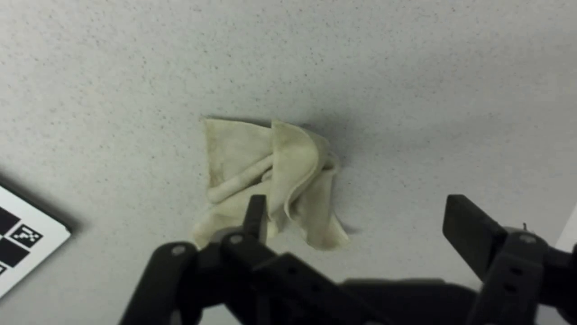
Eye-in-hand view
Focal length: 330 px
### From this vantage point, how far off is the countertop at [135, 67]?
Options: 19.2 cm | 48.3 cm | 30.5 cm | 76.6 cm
30.5 cm

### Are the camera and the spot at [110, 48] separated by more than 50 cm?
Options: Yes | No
No

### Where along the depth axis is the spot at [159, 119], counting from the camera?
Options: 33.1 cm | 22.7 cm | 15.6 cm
33.1 cm

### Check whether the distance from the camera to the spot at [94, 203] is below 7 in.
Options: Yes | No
No

